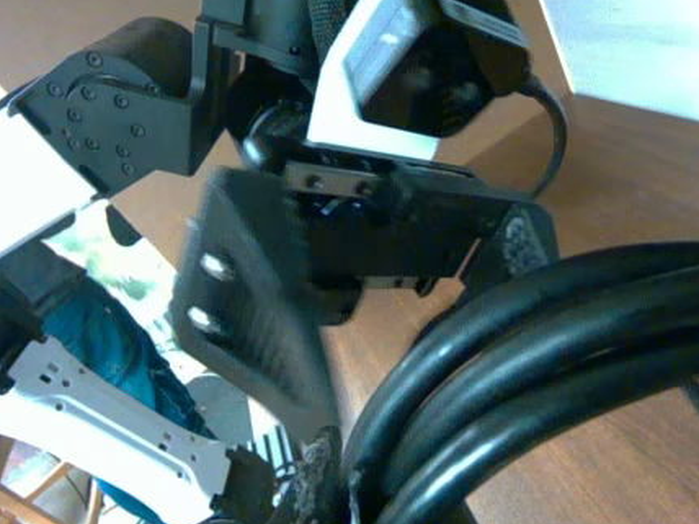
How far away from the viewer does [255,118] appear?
0.775ft

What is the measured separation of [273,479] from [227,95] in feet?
1.29

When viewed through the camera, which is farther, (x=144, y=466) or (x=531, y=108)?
(x=531, y=108)

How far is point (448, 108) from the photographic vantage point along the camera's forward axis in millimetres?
172

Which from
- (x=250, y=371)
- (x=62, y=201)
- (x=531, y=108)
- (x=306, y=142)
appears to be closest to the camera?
(x=250, y=371)

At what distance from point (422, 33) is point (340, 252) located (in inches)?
3.52

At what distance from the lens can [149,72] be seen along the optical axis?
23.1 centimetres

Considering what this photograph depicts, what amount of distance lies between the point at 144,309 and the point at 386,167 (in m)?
2.69

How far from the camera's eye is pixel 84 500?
191.1 cm

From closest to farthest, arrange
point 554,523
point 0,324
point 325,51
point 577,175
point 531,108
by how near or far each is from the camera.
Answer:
1. point 325,51
2. point 0,324
3. point 554,523
4. point 577,175
5. point 531,108

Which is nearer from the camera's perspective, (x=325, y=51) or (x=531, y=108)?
(x=325, y=51)

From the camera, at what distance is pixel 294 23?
21.2 centimetres

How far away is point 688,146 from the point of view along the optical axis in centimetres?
72.8

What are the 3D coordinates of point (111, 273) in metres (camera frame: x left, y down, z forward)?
(1.112, 0.054, 2.568)

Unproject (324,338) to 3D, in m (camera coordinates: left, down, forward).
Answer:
(0.006, 0.020, 0.138)

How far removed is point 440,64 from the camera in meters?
0.15

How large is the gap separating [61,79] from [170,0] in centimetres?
65.0

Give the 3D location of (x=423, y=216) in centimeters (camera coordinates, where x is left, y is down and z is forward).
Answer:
(-2.9, -1.7, 20.1)

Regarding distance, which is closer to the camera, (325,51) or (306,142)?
(306,142)

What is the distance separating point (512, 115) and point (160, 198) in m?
0.67

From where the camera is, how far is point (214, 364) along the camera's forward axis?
167 millimetres

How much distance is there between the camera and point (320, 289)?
20.5cm

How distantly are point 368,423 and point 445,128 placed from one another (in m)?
0.12
